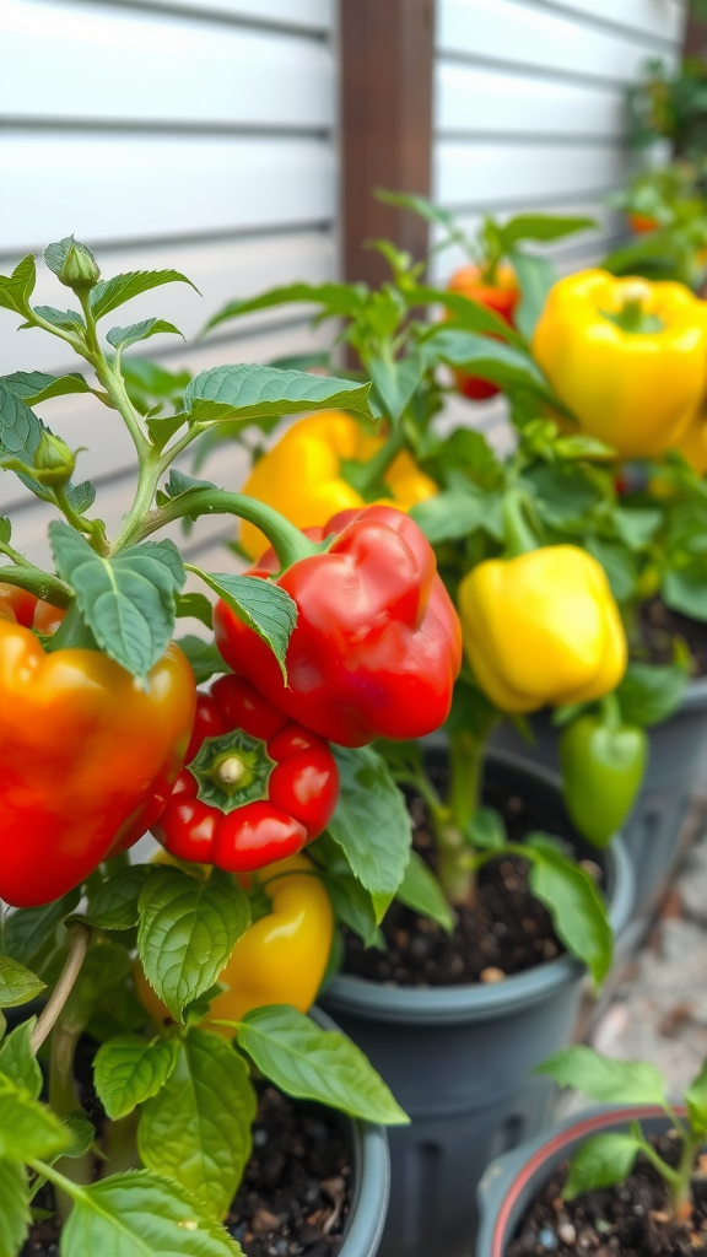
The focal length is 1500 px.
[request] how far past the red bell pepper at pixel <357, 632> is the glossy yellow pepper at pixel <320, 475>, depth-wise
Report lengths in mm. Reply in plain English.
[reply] 182 millimetres behind.
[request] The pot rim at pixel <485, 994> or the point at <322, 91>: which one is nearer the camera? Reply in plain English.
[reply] Looks like the pot rim at pixel <485, 994>.
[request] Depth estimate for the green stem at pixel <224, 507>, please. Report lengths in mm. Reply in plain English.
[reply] 513 millimetres, roughly.
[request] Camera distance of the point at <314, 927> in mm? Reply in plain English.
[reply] Around 646 millimetres.
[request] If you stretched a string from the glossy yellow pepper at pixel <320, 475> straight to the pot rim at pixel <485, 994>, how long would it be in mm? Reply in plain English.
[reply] Somewhere around 275 millimetres.
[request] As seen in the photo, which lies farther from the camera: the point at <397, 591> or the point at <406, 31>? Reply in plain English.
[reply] The point at <406, 31>, I'd say.
